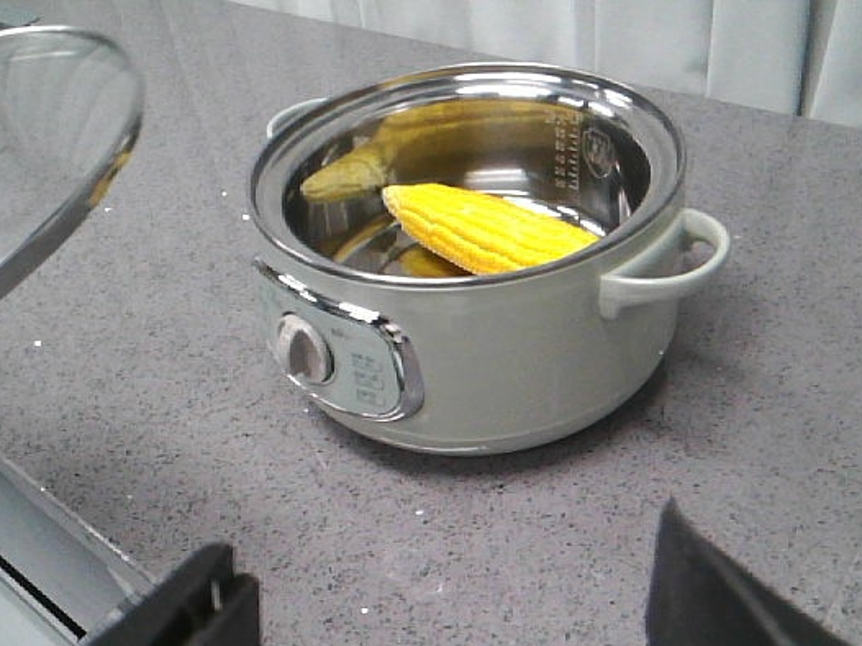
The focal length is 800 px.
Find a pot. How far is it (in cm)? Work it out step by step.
Location: (449, 364)
Opposite edges: (263, 291), (717, 222)
Span in pixels = √((717 - 263)² + (291 - 222)²) = 459 px
Real span ≈ 22.9 cm
Distance = focal length × real span / span in pixels = 800 × 22.9 / 459 = 39.9 cm
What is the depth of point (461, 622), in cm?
38.6
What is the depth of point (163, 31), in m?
1.041
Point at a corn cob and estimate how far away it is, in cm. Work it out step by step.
Location: (464, 127)
Opposite edges: (320, 169), (559, 105)
Span in pixels = √((559 - 320)² + (169 - 105)²) = 247 px
Real span ≈ 15.4 cm
Distance = focal length × real span / span in pixels = 800 × 15.4 / 247 = 49.9 cm
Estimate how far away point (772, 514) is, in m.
0.412
